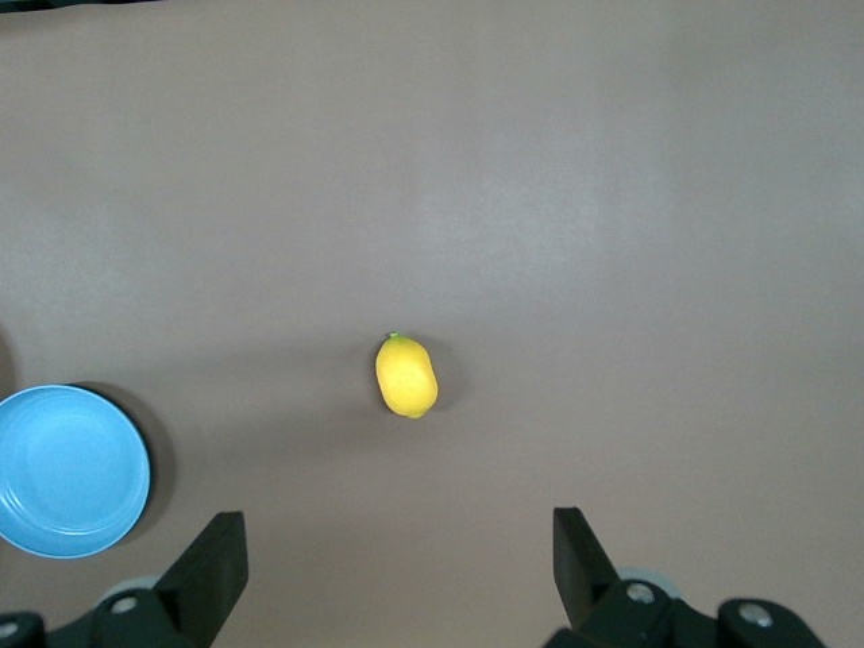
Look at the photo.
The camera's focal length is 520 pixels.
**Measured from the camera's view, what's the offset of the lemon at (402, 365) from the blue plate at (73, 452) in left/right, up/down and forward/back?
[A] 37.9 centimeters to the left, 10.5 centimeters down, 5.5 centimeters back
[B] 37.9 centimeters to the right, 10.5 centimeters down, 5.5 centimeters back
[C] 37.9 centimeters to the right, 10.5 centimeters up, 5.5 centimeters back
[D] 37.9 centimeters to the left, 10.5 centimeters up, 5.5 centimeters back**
[C]

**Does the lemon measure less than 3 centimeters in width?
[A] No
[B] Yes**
[A]

